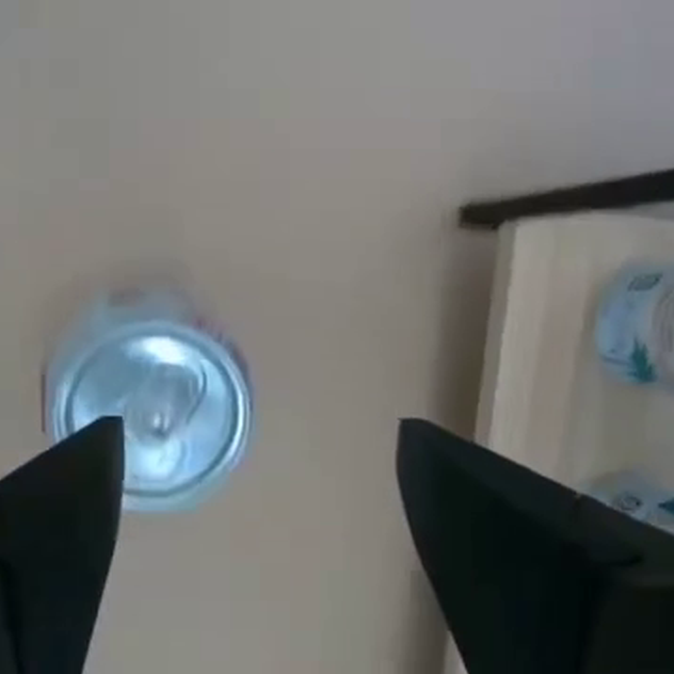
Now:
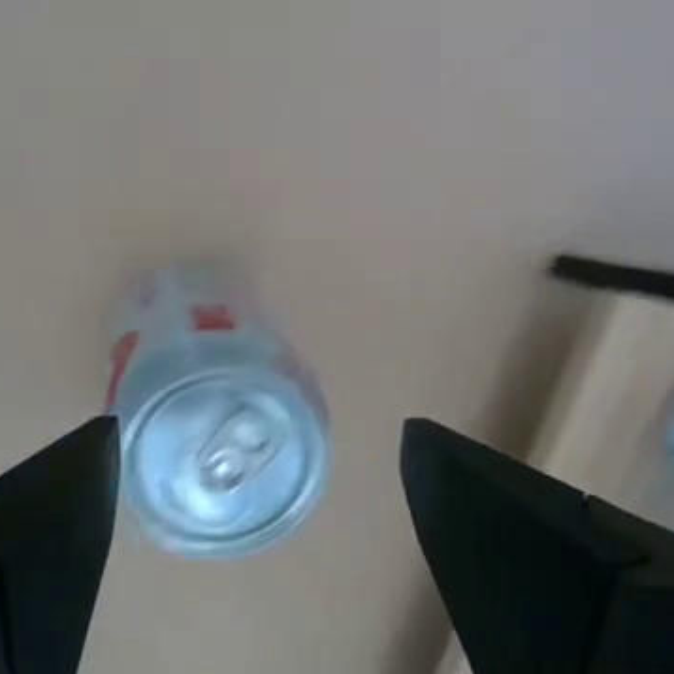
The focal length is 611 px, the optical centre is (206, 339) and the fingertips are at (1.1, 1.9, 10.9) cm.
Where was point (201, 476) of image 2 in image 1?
[135, 430]
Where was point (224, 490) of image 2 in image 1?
[161, 442]
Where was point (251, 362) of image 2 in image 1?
[159, 318]
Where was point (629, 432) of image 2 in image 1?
[565, 349]
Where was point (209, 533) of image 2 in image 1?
[155, 487]
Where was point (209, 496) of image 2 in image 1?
[148, 449]
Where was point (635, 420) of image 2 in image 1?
[567, 338]
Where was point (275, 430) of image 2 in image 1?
[196, 378]
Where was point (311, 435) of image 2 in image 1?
[232, 380]
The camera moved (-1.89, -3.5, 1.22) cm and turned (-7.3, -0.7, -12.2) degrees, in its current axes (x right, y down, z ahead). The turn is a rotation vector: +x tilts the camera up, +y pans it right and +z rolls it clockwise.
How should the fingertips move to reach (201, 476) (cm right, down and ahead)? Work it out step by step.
Match in image 1: (135, 430)
Lens distortion: small
Without the rotation = (135, 430) rotated by (7.3, 0.7, 12.2) degrees = (134, 336)
Disparity in y = 336 − 476 = -140 px
Pixels from centre = 336 − 339 = -3 px
Depth = (focal length × move down − pixels from centre × move ahead) / disparity = (611 × (-3.5) − (-3) × 1.22) / (-140) = (-2138.5 − (-3.66)) / (-140) = -2134.84 / (-140) = 15.2 cm
Right of the camera = (x − centre x) × depth / focal length = (201 − 206) × 15.2 / 611 = -0.1 cm
Down from the camera = (y − centre y) × depth / focal length = (476 − 339) × 15.2 / 611 = 3.4 cm
Offset = (right, down, depth) − fingertips = (-0.1, 3.4, 15.2) − (1.1, 1.9, 10.9) = (-1.2, 1.5, 4.3) cm
Would the fingertips close on that exact spot? no
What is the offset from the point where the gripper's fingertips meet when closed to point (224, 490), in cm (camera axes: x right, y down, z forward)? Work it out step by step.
Match in image 1: (161, 442)
Lens distortion: small
Without the rotation = (161, 442) rotated by (7.3, 0.7, 12.2) degrees = (157, 353)
Disparity in y = 353 − 490 = -137 px
Pixels from centre = 353 − 339 = 14 px
Depth = (focal length × move down − pixels from centre × move ahead) / disparity = (611 × (-3.5) − 14 × 1.22) / (-137) = (-2138.5 − 17.08) / (-137) = -2155.58 / (-137) = 15.7 cm
Right of the camera = (x − centre x) × depth / focal length = (224 − 206) × 15.7 / 611 = 0.5 cm
Down from the camera = (y − centre y) × depth / focal length = (490 − 339) × 15.7 / 611 = 3.9 cm
Offset = (right, down, depth) − fingertips = (0.5, 3.9, 15.7) − (1.1, 1.9, 10.9) = (-0.6, 2.0, 4.8) cm
Would the fingertips close on that exact spot? no
